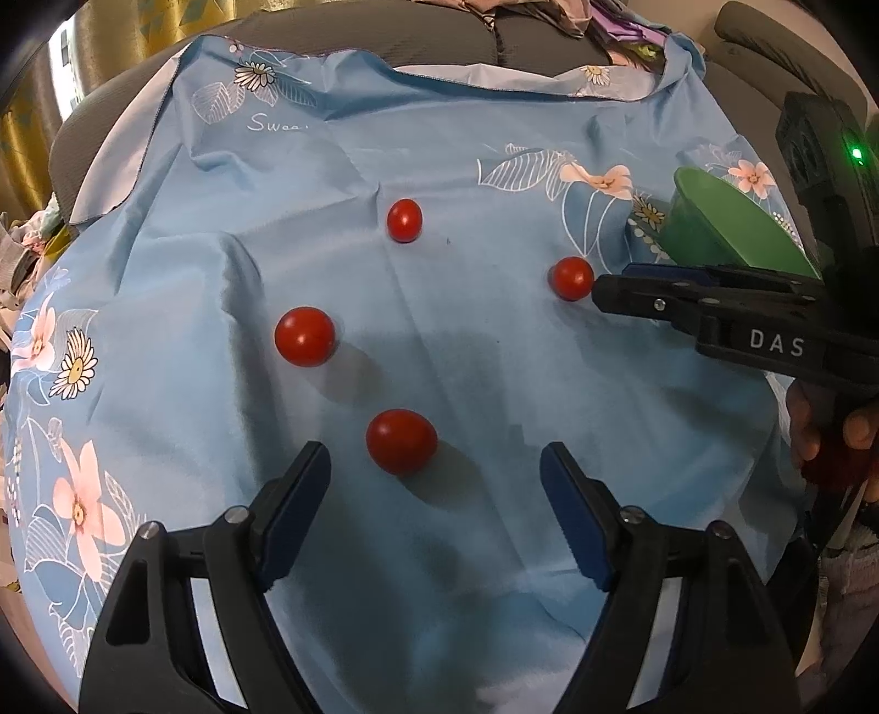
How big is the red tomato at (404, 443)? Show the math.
Physical size ≈ 2.9 cm
Edges: (372, 420), (428, 461)
Size in the image = √((428 - 372)² + (461 - 420)²) = 69 px
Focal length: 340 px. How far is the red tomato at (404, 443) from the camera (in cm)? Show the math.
Distance = focal length × physical size / size in the image = 340 × 2.9 / 69 = 14.3 cm
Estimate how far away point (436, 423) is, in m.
0.161
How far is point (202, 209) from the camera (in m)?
0.227
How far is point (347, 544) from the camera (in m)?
0.126
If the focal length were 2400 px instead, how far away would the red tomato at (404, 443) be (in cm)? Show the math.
Distance = focal length × physical size / size in the image = 2400 × 2.9 / 69 = 100.9 cm
